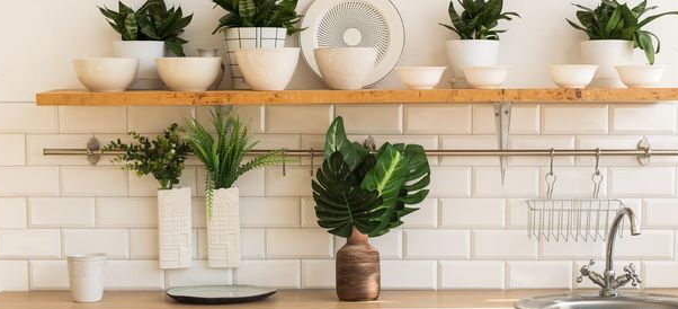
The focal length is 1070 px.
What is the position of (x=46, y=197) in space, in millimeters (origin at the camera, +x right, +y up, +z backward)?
(-834, -124, -3068)

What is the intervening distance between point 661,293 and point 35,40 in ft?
6.24

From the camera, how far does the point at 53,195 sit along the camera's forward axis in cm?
307

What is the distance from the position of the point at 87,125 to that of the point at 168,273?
0.48 meters

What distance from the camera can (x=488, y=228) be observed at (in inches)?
120

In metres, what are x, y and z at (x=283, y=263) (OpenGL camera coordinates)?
(-0.16, -0.31, -3.05)

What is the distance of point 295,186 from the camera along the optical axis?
3.05 meters

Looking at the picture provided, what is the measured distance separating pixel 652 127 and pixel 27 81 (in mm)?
1784

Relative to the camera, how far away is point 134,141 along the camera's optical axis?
3.04 m

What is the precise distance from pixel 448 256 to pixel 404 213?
229 mm

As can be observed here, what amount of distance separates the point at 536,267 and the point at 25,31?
160 cm

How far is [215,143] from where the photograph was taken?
295cm

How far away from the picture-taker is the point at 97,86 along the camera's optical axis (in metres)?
2.82

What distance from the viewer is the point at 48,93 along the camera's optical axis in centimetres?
280

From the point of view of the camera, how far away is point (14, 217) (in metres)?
3.07

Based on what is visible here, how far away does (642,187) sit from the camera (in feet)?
10.0

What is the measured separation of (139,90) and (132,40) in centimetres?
14

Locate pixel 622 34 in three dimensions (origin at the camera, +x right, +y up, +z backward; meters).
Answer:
(0.79, 0.33, -2.94)
